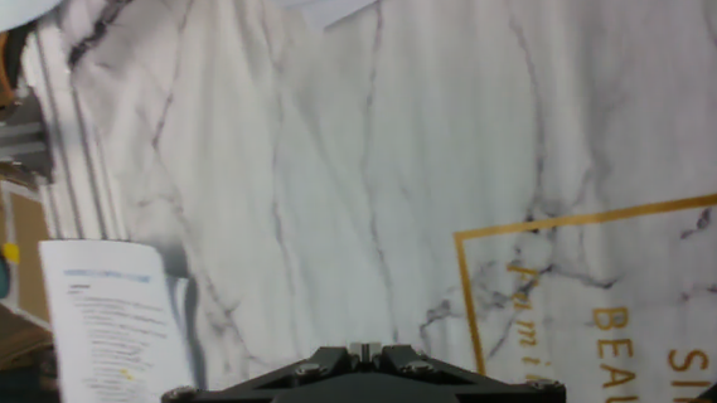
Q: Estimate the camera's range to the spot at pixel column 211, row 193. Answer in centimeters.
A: 47.8 cm
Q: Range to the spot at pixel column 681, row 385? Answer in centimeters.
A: 31.0 cm
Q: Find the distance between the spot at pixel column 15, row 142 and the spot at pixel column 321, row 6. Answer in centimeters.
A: 37.5 cm
